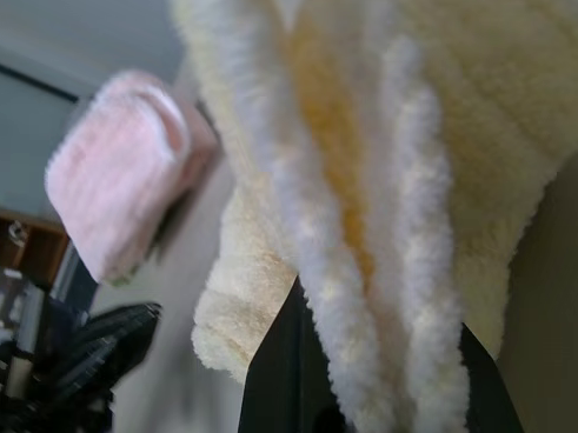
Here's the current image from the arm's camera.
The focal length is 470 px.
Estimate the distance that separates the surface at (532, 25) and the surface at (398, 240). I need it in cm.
about 5.2 centimetres
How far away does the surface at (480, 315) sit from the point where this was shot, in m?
about 0.098 metres
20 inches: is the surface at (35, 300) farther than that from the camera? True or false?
false
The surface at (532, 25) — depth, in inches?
about 3.2 inches
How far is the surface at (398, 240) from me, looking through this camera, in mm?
about 61 millimetres
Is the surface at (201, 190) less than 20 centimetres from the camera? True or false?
false
